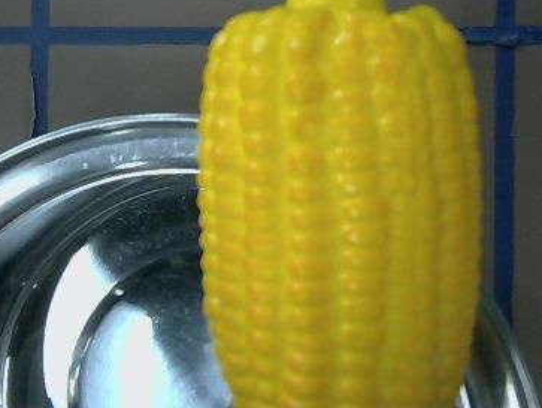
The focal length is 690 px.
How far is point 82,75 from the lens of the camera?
370mm

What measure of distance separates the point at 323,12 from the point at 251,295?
4.9cm

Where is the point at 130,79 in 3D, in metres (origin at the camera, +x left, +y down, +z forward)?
(0.075, -0.066, 0.368)

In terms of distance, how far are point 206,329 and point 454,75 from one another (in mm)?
241

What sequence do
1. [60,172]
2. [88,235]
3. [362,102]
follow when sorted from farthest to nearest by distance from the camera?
[88,235]
[60,172]
[362,102]

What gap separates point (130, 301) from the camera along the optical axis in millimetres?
335

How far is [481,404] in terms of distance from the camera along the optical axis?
228 millimetres

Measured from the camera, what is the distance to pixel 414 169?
11.2 centimetres

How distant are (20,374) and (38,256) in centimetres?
5.8

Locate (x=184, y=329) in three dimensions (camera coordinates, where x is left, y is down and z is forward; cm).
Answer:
(4.1, 6.0, 33.6)

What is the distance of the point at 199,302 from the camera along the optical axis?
33.5cm

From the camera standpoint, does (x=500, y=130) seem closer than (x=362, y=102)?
No

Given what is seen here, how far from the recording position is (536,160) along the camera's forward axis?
1.150 ft

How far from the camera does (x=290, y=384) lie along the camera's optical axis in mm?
118

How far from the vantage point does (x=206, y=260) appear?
0.130m

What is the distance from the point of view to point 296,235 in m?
0.113

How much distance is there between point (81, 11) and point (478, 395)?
10.81 inches

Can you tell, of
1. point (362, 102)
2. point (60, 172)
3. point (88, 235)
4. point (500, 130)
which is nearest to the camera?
point (362, 102)

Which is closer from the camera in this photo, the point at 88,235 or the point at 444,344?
the point at 444,344

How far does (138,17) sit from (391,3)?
134mm

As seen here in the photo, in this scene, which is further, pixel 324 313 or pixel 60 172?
pixel 60 172

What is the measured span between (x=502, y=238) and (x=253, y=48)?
271mm

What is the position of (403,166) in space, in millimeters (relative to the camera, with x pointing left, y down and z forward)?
(-21, -6, 111)
